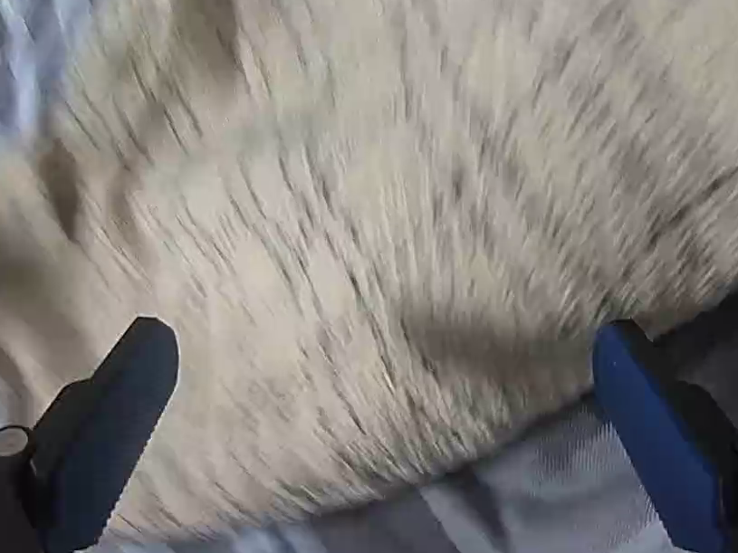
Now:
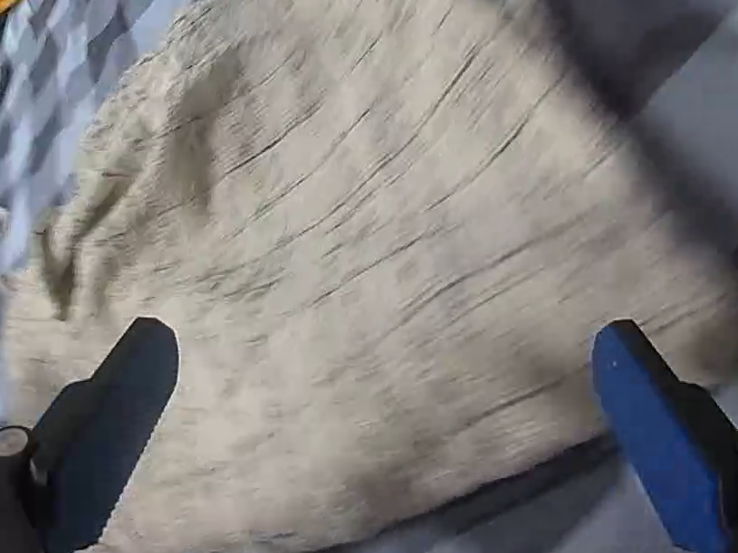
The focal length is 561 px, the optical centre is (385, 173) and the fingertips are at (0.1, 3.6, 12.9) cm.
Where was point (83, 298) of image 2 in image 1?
[96, 217]
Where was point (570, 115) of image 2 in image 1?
out of view
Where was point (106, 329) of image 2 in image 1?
[125, 245]
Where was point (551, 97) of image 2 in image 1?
out of view
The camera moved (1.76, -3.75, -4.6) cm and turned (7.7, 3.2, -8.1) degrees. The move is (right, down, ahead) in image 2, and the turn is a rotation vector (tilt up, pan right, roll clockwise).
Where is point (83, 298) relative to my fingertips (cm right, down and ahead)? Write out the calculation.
Same point in image 1: (96, 217)
Lens distortion: too large to triangulate
Depth by eye ≈ 27.1 cm
Right of the camera ≈ -16.6 cm
Down from the camera ≈ 6.9 cm
Offset = (right, down, depth) - fingertips = (-16.6, 6.9, 27.1) - (0.1, 3.6, 12.9) = (-16.7, 3.3, 14.2) cm
Between the fingers? no
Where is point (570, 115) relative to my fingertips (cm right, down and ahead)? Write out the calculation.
Same point in image 1: out of view, so can't triangulate
Depth by eye ≈ 15.4 cm
Right of the camera ≈ 5.3 cm
Down from the camera ≈ -1.7 cm
Offset = (right, down, depth) - fingertips = (5.3, -1.7, 15.4) - (0.1, 3.6, 12.9) = (5.2, -5.3, 2.5) cm
Between the fingers? no
